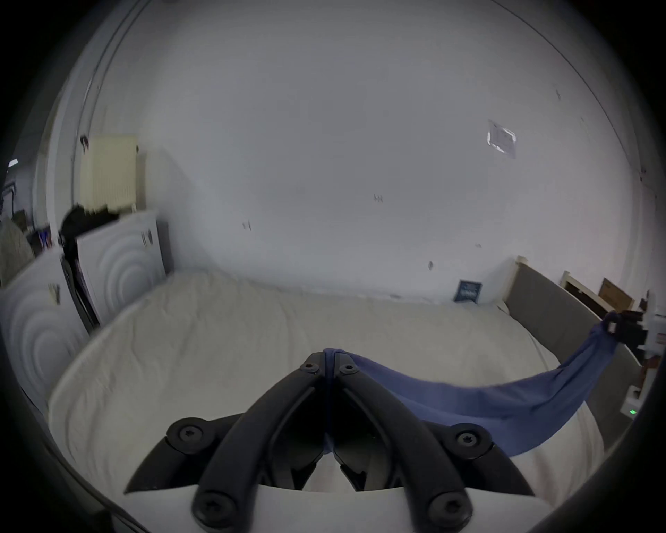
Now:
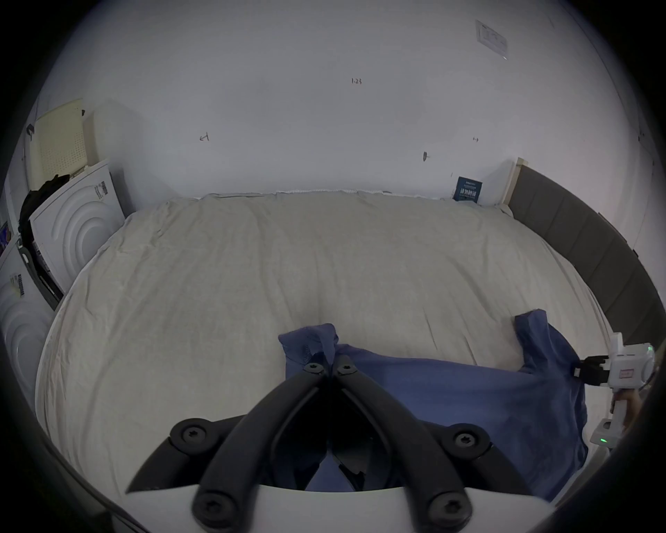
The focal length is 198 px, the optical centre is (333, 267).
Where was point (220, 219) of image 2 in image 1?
[256, 310]
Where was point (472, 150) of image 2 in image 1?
[474, 256]
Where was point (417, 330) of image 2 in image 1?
hidden
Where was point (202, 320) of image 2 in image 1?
[244, 395]
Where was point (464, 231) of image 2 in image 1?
[451, 340]
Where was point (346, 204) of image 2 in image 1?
[357, 312]
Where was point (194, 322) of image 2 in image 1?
[238, 395]
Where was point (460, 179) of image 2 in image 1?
[461, 282]
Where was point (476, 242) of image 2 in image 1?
[458, 350]
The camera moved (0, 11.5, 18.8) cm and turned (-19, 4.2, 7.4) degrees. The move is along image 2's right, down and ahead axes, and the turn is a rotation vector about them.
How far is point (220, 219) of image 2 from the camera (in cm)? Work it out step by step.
Same point in image 1: (256, 310)
Lens distortion: too large to triangulate
Depth by eye ≈ 53.0 cm
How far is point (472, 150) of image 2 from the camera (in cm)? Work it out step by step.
Same point in image 1: (474, 256)
Lens distortion: too large to triangulate
Depth by eye ≈ 70.0 cm
